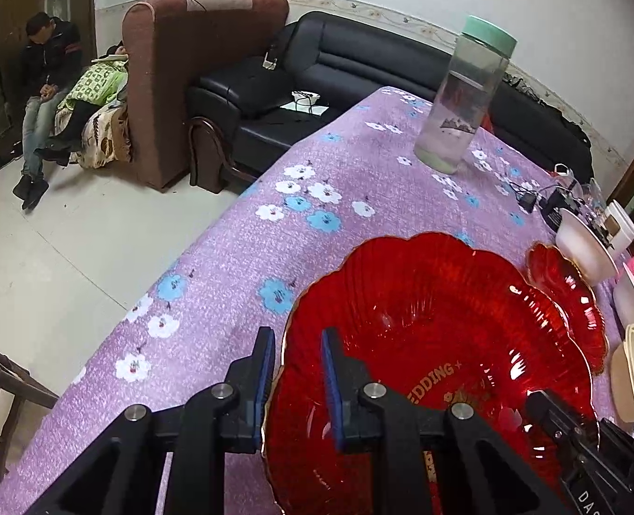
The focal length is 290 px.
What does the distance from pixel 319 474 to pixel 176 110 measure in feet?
4.221

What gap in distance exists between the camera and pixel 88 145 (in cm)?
104.0

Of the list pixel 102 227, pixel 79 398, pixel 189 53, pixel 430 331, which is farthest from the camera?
pixel 102 227

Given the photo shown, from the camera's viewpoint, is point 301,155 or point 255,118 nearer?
point 301,155

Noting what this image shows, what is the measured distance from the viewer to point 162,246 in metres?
1.061

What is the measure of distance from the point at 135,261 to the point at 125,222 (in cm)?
24.7

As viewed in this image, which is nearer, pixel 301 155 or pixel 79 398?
pixel 79 398

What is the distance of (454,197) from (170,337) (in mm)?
311

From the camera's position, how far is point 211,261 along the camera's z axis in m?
0.174

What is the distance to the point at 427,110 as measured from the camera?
19.03 inches

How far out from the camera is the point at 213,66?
1.000m

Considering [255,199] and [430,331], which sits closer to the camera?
[430,331]

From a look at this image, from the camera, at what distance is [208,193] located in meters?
1.298

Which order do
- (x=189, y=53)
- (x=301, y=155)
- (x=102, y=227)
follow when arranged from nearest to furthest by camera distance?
(x=301, y=155)
(x=189, y=53)
(x=102, y=227)

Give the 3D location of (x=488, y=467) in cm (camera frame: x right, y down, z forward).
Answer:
(4.5, 5.2, 4.8)

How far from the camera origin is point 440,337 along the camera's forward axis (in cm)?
16.8

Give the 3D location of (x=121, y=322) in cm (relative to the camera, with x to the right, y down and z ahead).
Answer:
(-11.6, 3.9, 14.0)

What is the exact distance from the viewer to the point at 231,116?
993 millimetres

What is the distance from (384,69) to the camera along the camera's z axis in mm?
1152

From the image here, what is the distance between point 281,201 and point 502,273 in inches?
6.77

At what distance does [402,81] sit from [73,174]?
6.220 ft

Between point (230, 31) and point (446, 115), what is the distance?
1.184m

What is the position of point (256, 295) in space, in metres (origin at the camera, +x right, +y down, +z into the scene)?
(-0.035, 0.022, 0.164)
